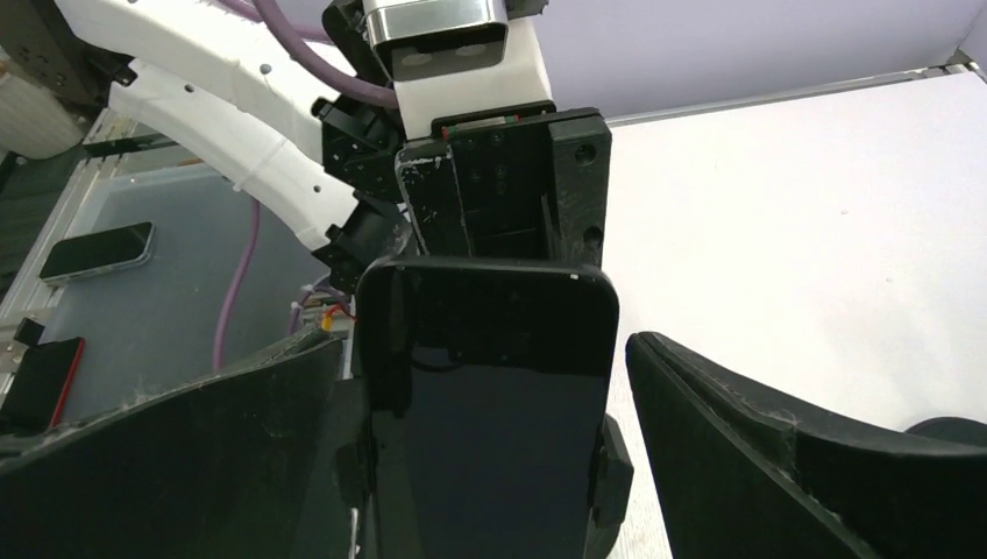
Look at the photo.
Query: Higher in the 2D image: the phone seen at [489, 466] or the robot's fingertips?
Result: The robot's fingertips
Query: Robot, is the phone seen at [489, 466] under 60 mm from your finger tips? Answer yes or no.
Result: Yes
